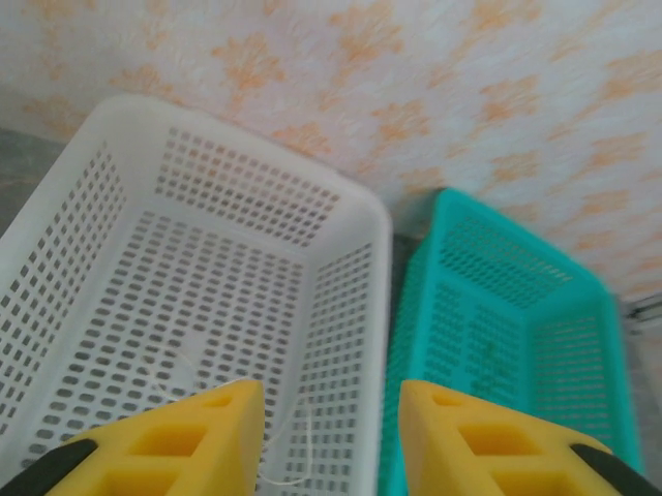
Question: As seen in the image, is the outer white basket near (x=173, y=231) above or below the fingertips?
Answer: above

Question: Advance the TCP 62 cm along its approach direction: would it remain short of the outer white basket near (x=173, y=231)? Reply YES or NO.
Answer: NO

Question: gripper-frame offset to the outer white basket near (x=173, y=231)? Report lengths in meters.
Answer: 0.155 m to the left, then 0.086 m down, then 0.292 m forward

